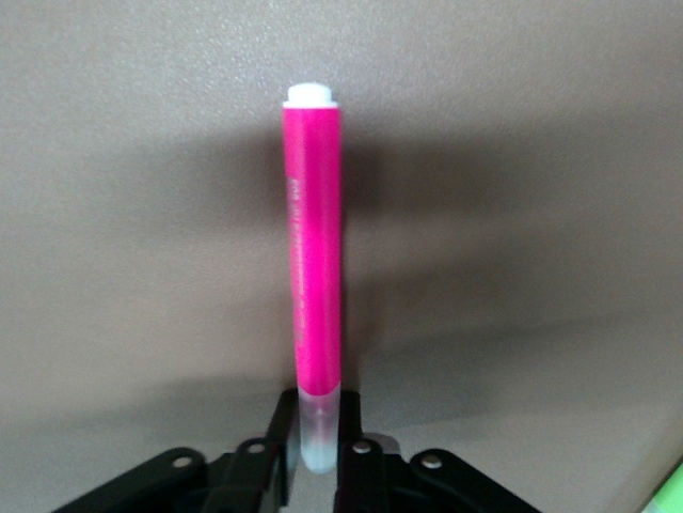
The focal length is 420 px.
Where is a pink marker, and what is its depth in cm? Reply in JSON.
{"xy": [312, 125], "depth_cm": 10.3}
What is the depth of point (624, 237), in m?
0.135
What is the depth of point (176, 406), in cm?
15.6
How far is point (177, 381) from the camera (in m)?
0.152
